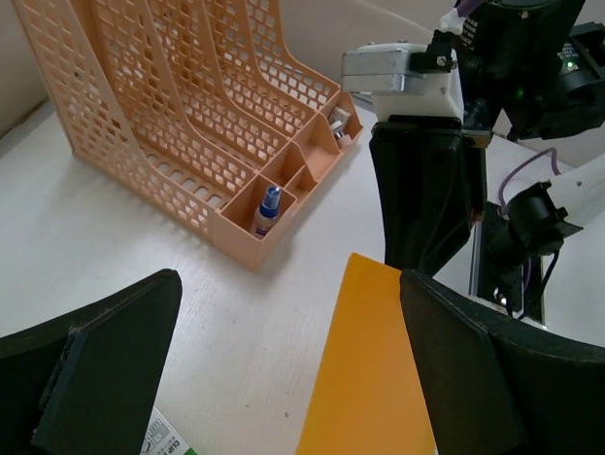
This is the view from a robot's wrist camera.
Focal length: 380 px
The real-world distance between the small bottle near (267, 210) and point (326, 274) is approximately 14.7 centimetres.
The actual distance between point (546, 109) and point (288, 224) is close to 33.7 centimetres.
In the depth comparison of the small bottle near (267, 210) and point (527, 366), the closer one is point (527, 366).
